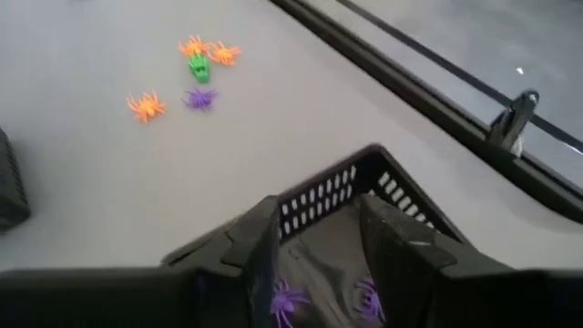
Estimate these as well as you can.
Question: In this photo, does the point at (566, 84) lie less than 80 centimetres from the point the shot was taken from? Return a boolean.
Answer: False

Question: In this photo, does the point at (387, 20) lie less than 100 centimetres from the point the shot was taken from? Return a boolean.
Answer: False

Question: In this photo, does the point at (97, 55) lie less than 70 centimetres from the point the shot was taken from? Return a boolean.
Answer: True

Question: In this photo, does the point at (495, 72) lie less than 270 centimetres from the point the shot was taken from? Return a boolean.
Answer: True

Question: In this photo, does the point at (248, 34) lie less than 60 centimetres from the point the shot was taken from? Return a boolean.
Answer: True

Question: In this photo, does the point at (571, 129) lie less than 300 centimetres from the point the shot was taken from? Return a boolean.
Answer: True

